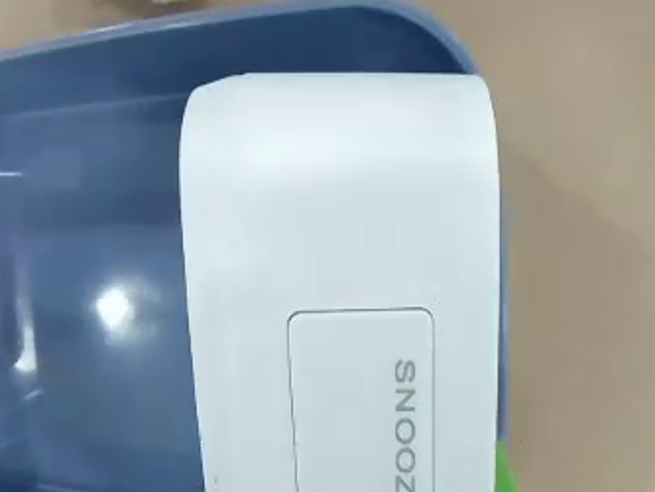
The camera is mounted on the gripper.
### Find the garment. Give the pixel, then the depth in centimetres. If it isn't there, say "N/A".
N/A

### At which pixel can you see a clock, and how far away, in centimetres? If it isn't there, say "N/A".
<339, 400>, 10 centimetres

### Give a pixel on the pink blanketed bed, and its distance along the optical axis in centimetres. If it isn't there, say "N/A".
N/A

